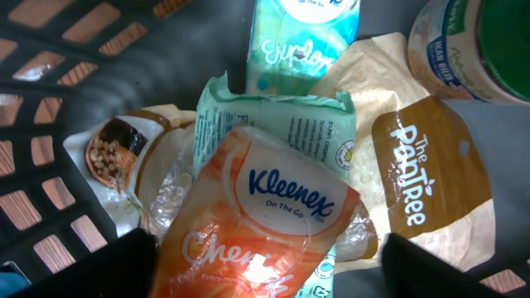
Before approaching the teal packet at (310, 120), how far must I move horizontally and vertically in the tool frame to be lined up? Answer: right 1.8cm, up 3.5cm
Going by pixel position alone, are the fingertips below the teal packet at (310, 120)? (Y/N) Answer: Y
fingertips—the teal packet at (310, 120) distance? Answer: 5.1cm
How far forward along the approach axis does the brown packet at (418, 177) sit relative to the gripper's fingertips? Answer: 4.3cm
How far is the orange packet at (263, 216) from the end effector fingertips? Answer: 2.0cm
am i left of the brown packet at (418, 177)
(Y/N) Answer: Y
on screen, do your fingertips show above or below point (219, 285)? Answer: above
